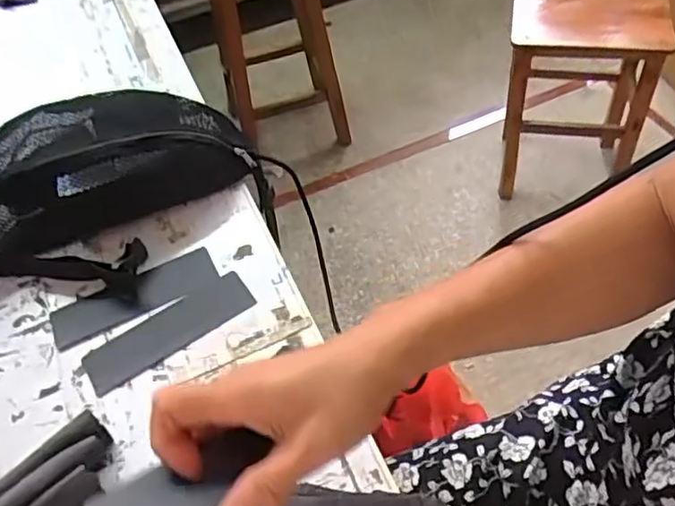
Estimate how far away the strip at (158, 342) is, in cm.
57.2
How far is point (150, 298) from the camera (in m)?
0.594
